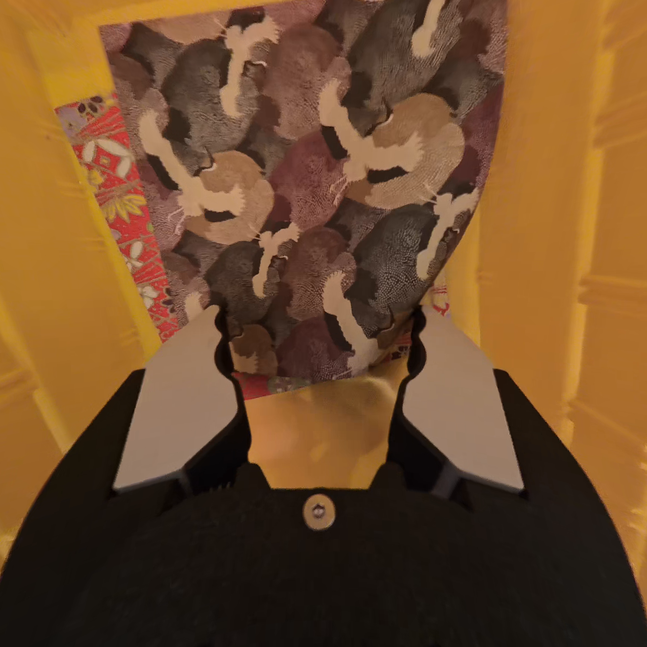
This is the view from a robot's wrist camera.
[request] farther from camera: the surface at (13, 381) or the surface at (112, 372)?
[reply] the surface at (112, 372)
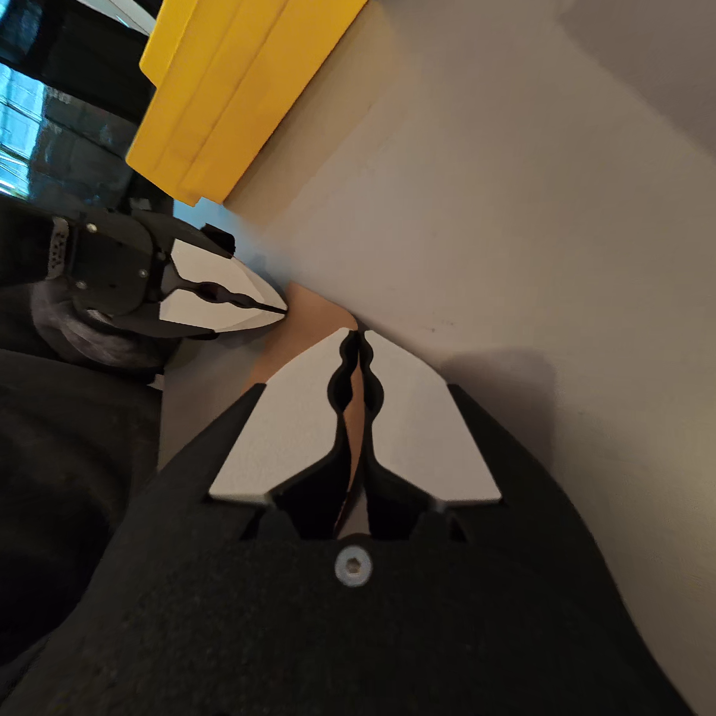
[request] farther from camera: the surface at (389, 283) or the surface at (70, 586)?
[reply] the surface at (70, 586)
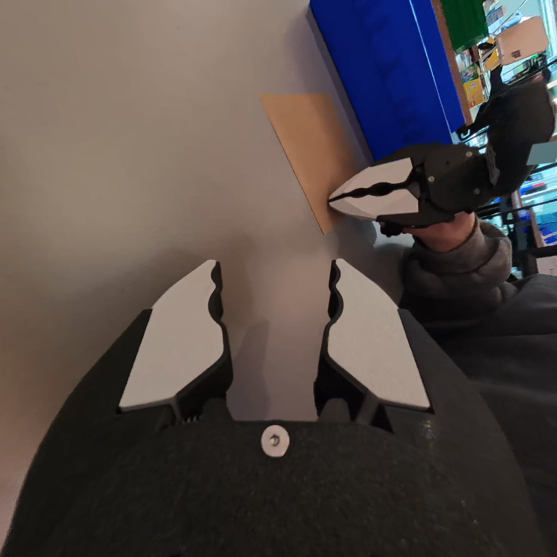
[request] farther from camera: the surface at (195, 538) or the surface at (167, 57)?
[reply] the surface at (167, 57)
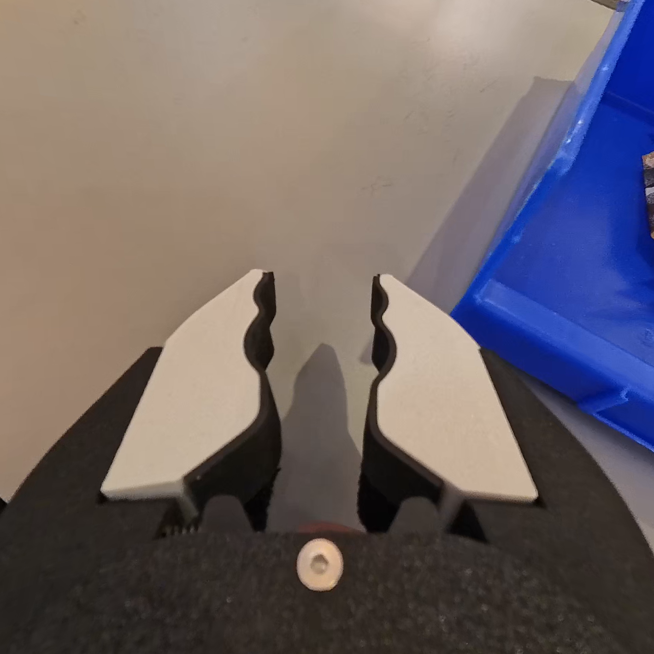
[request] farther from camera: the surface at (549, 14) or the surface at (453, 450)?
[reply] the surface at (549, 14)
